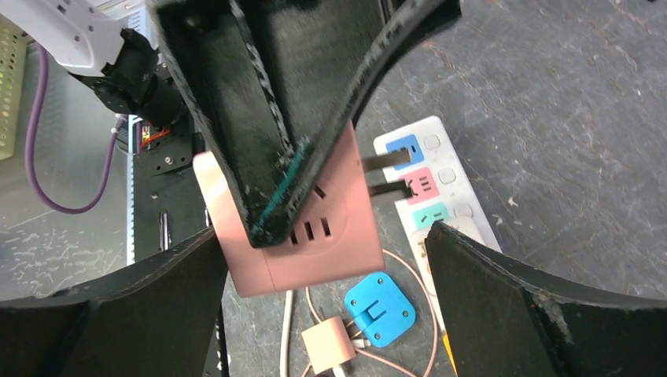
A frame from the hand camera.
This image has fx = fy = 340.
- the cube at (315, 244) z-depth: 12.4 centimetres.
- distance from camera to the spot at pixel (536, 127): 37.5 centimetres.
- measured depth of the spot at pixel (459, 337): 11.1 centimetres.
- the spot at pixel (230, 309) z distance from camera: 40.3 centimetres.
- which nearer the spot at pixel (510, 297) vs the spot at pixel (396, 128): The spot at pixel (510, 297).
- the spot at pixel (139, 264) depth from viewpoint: 9.7 centimetres.
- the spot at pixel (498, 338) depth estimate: 8.5 centimetres.
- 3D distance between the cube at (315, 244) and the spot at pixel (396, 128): 32.1 centimetres.
